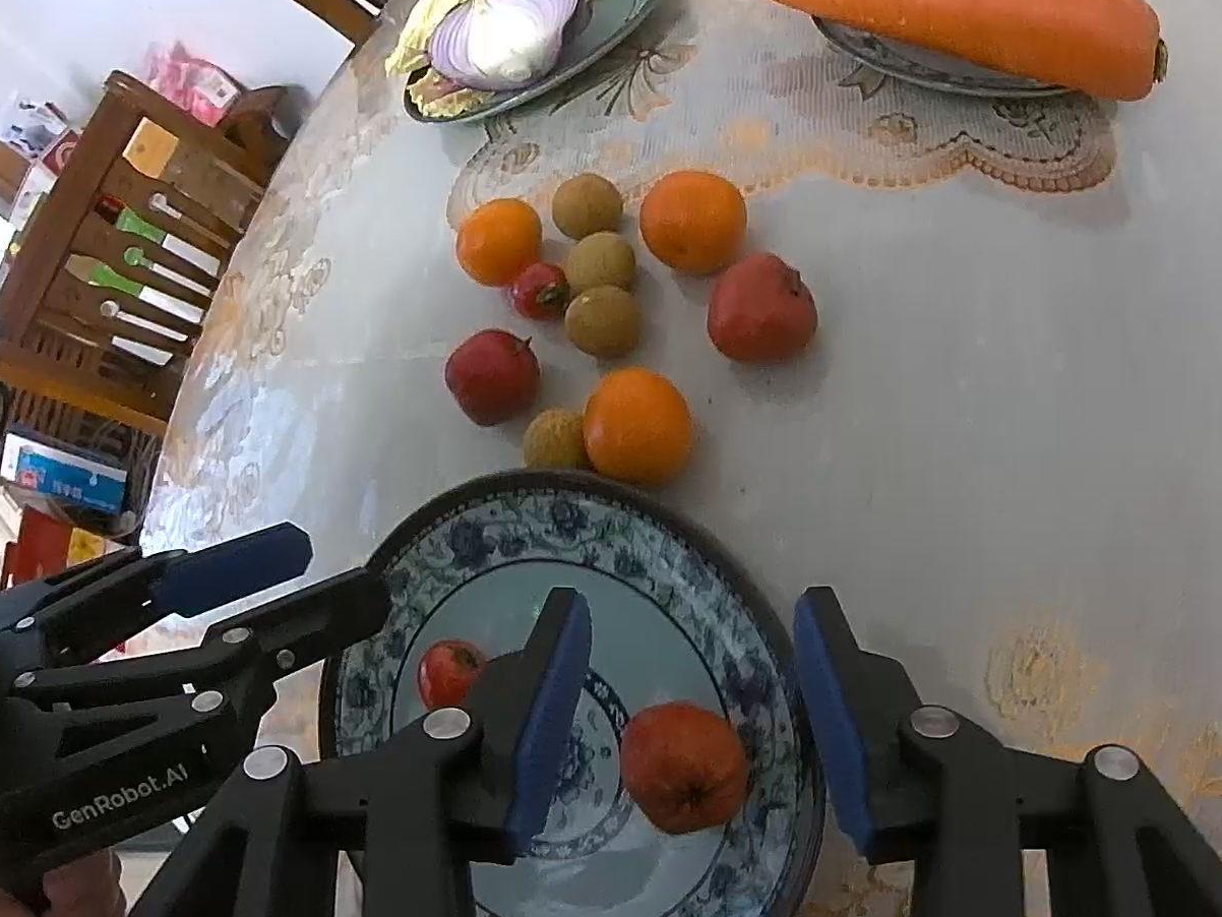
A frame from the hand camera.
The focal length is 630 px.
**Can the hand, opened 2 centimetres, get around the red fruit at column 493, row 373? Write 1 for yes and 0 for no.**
0

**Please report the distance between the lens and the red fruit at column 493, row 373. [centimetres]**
Depth: 19.7 centimetres.

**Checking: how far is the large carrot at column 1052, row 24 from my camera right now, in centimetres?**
Somewhere near 14.3 centimetres.

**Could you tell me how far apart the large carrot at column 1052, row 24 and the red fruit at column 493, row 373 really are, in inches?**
About 8.7 inches, straight-line.

